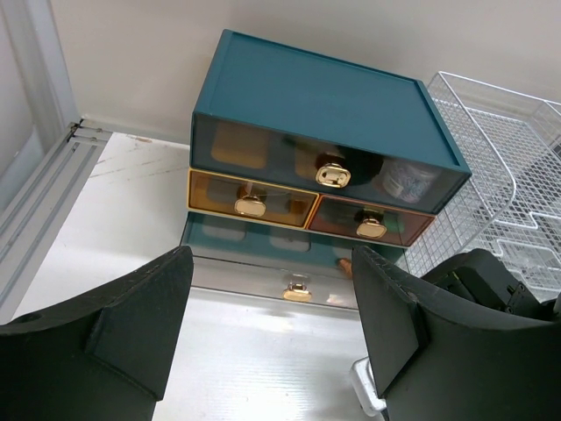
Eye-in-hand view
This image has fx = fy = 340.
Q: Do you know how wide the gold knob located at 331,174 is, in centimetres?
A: About 3.7 centimetres.
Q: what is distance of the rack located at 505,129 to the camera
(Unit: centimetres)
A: 64.2 centimetres from the camera.
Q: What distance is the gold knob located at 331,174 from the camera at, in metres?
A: I'd estimate 0.394 metres.
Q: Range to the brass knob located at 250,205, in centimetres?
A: Around 43.3 centimetres.
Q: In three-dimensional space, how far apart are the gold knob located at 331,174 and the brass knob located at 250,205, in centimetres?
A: The distance is about 11.0 centimetres.
